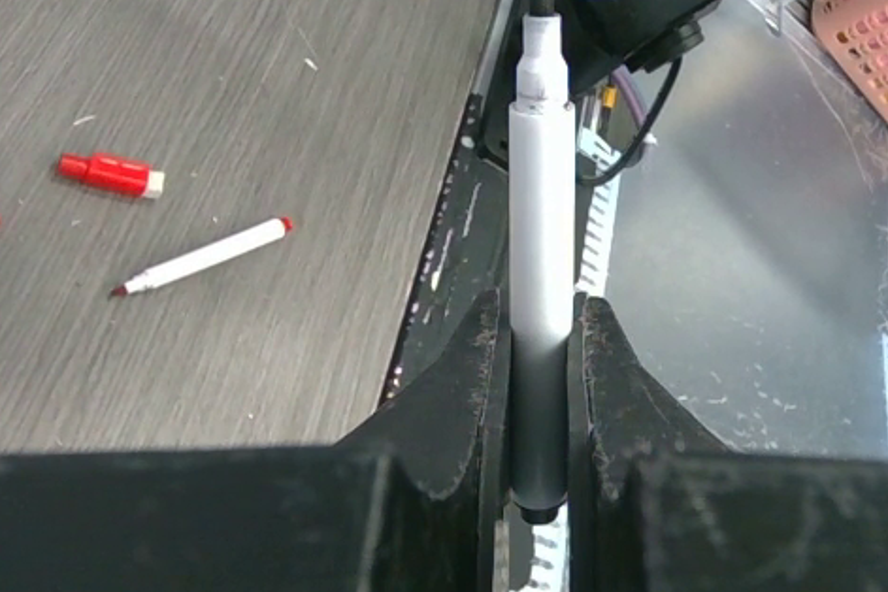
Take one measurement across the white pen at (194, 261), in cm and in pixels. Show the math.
Physical size ≈ 8.4 cm
Edge pixels: (112, 294), (290, 223)
Size in the image = sqrt((290 - 112)^2 + (294 - 223)^2) = 192 px
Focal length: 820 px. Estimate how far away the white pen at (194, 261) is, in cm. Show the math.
Distance from the camera = focal length * physical size / size in the image = 820 * 8.4 / 192 = 35.9 cm
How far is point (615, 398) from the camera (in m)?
0.093
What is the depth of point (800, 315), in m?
0.673
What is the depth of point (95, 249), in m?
0.343
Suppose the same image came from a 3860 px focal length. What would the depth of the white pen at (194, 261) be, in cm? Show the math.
Distance from the camera = focal length * physical size / size in the image = 3860 * 8.4 / 192 = 168.9 cm
